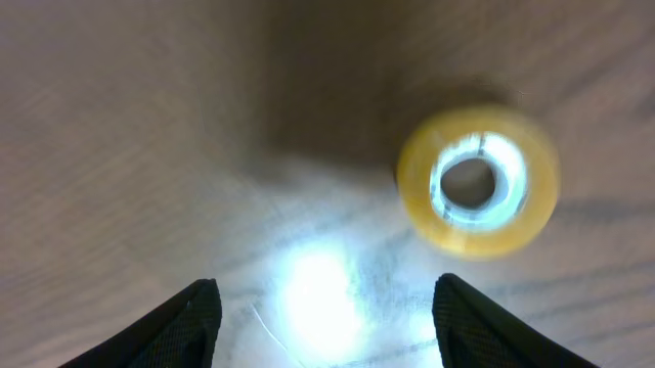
- Tell me how far into the scene point <248, 200> sits, measured from the camera.
- 0.148 m.
- Say how far point <248, 200> is from point <120, 312>.
- 0.090 m.
- what is distance of point <154, 331> to the camera
- 0.063 m.
